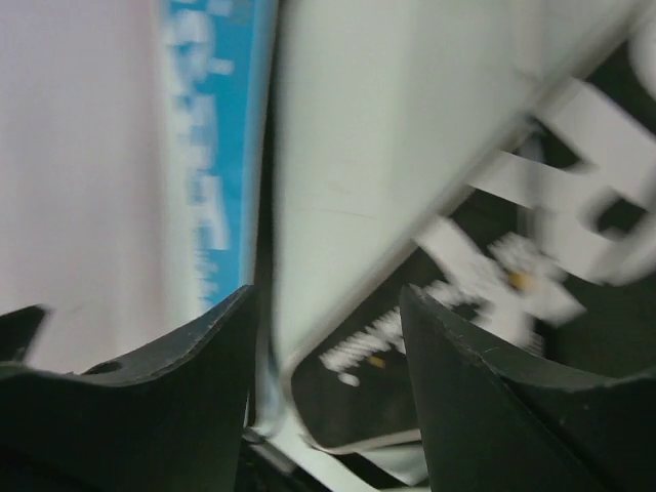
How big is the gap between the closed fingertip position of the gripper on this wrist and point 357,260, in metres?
0.23

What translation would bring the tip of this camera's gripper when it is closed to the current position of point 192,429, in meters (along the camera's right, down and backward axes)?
(-0.026, 0.021, 0.071)

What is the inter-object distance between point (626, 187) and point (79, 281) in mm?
684

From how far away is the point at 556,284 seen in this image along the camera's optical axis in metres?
0.26

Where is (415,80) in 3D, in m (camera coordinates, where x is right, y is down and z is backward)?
(0.066, -0.123, -0.311)

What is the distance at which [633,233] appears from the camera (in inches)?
8.81

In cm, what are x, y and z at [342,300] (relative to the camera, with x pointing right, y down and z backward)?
(1.2, 5.9, -39.1)

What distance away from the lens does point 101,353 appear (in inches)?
26.15

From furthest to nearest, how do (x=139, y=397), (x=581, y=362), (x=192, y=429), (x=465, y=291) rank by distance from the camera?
(x=465, y=291), (x=581, y=362), (x=192, y=429), (x=139, y=397)

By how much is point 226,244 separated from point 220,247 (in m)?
0.01

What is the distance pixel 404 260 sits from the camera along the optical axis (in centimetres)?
32.8

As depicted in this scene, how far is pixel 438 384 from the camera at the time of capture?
96mm

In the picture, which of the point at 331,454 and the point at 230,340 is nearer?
the point at 230,340

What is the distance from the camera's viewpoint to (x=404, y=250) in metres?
0.33

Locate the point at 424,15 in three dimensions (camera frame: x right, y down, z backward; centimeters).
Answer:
(7.1, -16.7, -29.9)

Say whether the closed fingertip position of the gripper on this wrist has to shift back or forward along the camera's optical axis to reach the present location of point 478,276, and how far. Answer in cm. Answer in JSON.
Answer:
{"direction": "forward", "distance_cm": 14.0}

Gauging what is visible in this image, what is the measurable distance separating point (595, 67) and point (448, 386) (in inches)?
8.98

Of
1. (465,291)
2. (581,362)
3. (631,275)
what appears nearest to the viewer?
(631,275)

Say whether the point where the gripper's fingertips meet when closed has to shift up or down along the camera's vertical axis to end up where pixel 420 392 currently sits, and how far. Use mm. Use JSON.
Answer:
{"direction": "down", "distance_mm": 28}

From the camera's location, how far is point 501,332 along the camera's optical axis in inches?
11.14

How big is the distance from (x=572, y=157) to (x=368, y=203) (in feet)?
0.53

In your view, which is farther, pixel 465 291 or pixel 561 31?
pixel 465 291

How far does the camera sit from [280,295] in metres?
0.46

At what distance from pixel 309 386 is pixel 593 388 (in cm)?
40.3

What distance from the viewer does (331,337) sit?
1.276ft

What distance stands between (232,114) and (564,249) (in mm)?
336
